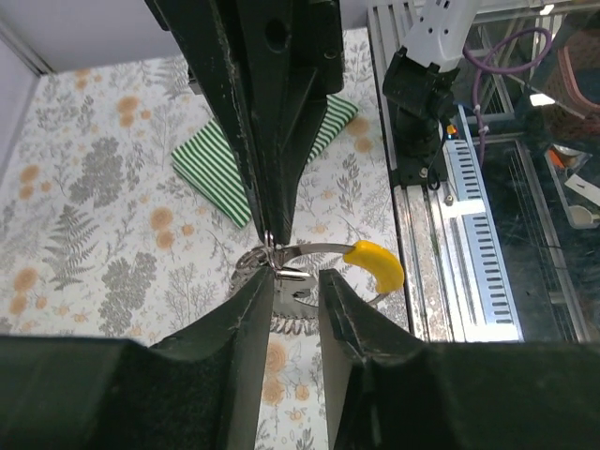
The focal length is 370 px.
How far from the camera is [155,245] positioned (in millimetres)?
571

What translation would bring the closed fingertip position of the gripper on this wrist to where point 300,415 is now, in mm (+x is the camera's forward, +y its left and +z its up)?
(295, -2, -209)

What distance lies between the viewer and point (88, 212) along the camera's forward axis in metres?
0.618

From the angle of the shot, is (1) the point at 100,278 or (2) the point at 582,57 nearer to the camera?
(1) the point at 100,278

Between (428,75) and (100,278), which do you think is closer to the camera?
(428,75)

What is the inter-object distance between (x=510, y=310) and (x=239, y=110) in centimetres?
45.8

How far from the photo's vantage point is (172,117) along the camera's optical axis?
0.679m

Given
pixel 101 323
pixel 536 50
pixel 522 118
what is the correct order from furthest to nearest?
pixel 536 50, pixel 522 118, pixel 101 323

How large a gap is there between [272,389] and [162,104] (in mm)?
553

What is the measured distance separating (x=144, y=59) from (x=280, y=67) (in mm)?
782

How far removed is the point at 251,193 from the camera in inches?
5.74

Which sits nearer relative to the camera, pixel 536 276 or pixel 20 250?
pixel 536 276

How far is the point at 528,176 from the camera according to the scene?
0.528 m

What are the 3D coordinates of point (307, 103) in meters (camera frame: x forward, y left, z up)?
(0.178, -0.002, 0.062)

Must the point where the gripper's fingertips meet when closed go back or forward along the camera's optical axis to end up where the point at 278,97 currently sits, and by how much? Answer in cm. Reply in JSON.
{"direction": "back", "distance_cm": 2.0}

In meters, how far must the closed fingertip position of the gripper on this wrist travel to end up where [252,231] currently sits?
0.414

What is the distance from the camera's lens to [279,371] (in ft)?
1.537

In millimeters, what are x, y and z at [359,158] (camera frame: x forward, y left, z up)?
(583, -92, 113)

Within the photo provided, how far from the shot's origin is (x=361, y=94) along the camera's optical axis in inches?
25.07

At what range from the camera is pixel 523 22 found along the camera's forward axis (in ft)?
2.151

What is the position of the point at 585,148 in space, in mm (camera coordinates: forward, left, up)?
(533, -420, 120)

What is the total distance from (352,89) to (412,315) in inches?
15.84

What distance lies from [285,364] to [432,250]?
9.89 inches

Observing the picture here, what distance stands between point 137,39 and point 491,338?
2.819 ft

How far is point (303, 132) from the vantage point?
174mm

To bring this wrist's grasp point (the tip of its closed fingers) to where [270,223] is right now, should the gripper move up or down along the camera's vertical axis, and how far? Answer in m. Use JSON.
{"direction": "up", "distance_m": 0.021}

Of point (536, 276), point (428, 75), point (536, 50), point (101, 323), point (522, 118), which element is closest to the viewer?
point (428, 75)
